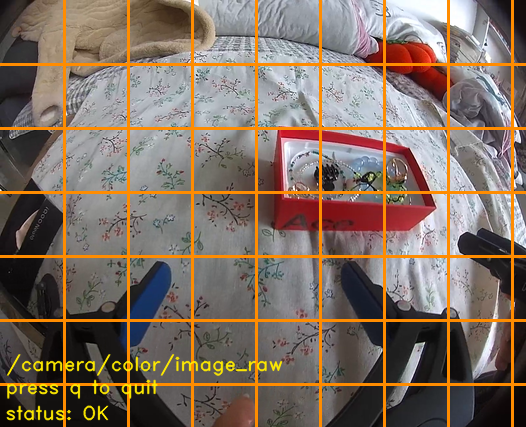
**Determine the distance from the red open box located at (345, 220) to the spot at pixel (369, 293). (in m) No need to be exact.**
0.11

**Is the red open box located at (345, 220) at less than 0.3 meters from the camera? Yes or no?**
Yes.

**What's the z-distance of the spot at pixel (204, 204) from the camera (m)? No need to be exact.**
0.20

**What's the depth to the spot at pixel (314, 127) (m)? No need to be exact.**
0.27

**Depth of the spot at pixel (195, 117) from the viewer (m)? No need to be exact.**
0.28

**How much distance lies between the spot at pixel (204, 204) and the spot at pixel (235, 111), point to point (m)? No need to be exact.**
0.19

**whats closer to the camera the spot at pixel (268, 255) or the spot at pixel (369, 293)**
spot at pixel (369, 293)

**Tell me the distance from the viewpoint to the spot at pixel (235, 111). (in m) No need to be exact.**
0.31

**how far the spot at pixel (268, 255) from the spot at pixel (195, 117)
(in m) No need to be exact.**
0.23

